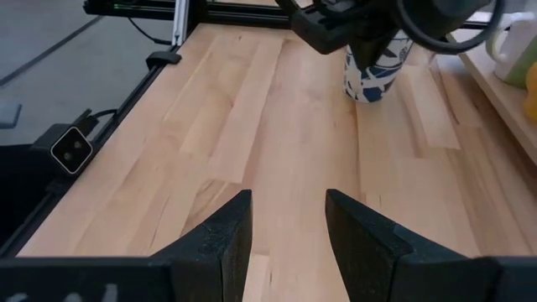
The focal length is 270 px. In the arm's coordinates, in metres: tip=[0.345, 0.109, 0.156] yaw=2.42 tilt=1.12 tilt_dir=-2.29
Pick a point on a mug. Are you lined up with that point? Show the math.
Mug: pixel (515, 58)
Where the gripper would land if it went straight down: below the picture
Offset right in the picture ≈ 0.317 m
Offset up in the picture ≈ 0.275 m
Picture right, in the arm's axes = (cos(yaw), sin(yaw)) = (cos(2.42), sin(2.42)) = (-0.751, 0.661)
Picture up, in the arm's axes = (-sin(yaw), cos(yaw)) = (-0.661, -0.751)
Move = offset right * picture right + offset up * picture up = 0.317 * (-0.751, 0.661) + 0.275 * (-0.661, -0.751) = (-0.420, 0.003) m
Goal = tip + move = (0.345, 0.109) + (-0.420, 0.003) = (-0.075, 0.112) m
Length of the move = sqrt((-0.420)^2 + 0.003^2) = 0.420 m
Lined up (within 0.02 m)? 0.420 >= 0.02, so no
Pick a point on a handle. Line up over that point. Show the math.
Handle: pixel (512, 18)
Where the gripper would land if it went straight down: below the picture
Offset right in the picture ≈ 0.296 m
Offset up in the picture ≈ 0.295 m
Picture right, in the arm's axes = (cos(yaw), sin(yaw)) = (cos(2.42), sin(2.42)) = (-0.751, 0.661)
Picture up, in the arm's axes = (-sin(yaw), cos(yaw)) = (-0.661, -0.751)
Move = offset right * picture right + offset up * picture up = 0.296 * (-0.751, 0.661) + 0.295 * (-0.661, -0.751) = (-0.417, -0.026) m
Goal = tip + move = (0.345, 0.109) + (-0.417, -0.026) = (-0.072, 0.083) m
Length of the move = sqrt((-0.417)^2 + (-0.026)^2) = 0.418 m
Lined up to begin with (within 0.02 m)? 0.418 >= 0.02, so no
